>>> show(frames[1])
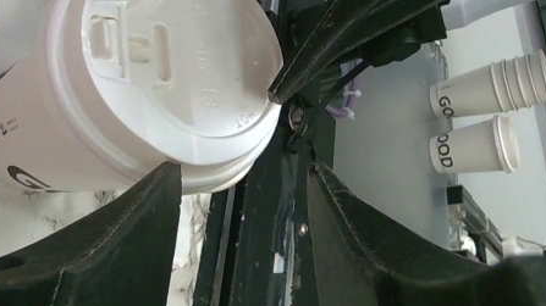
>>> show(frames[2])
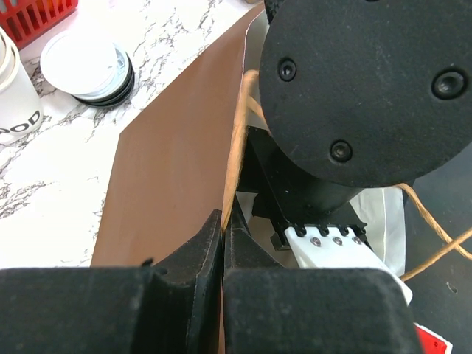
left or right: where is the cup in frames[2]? Left
